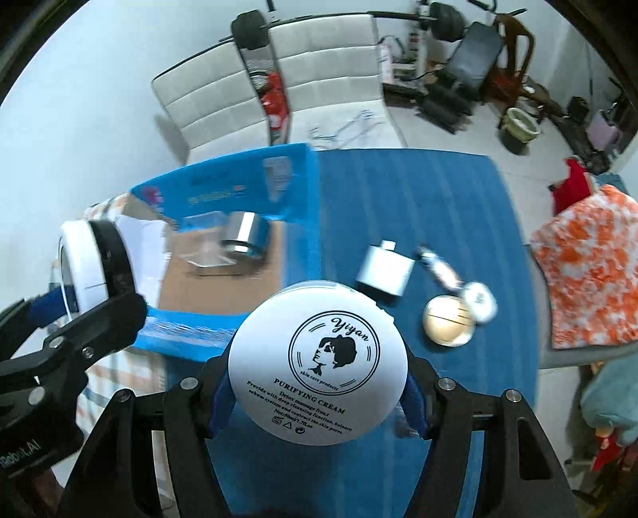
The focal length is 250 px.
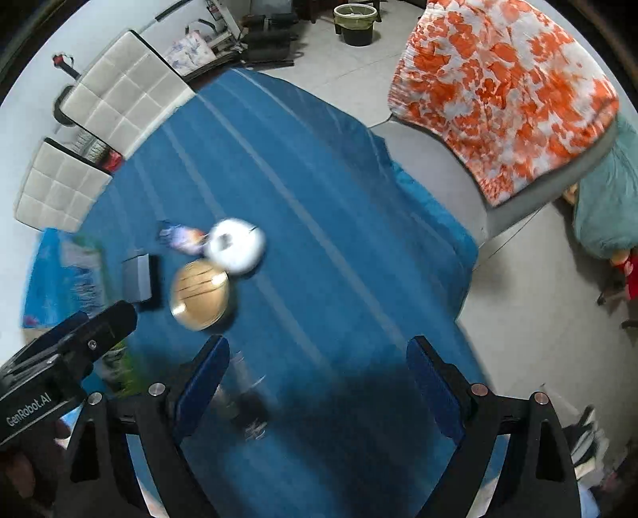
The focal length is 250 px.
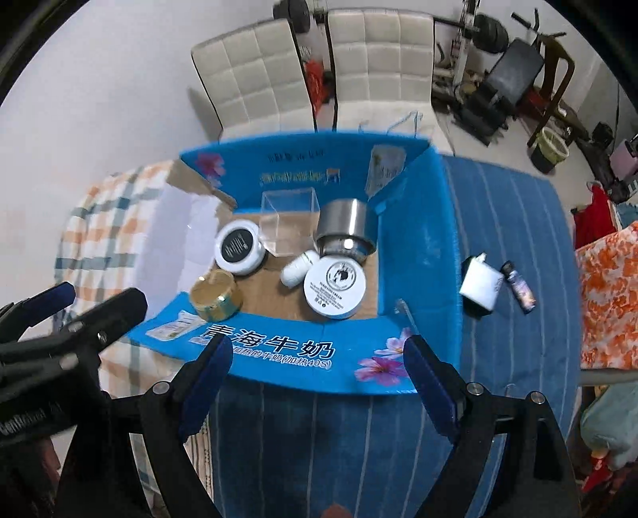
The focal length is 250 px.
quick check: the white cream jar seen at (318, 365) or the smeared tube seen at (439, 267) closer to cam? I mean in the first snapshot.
the white cream jar

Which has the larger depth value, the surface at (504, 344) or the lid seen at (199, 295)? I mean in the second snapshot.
the surface at (504, 344)

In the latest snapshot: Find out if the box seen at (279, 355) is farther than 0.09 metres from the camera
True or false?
true

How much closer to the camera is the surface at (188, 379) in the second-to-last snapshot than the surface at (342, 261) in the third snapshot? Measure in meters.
0.188 metres

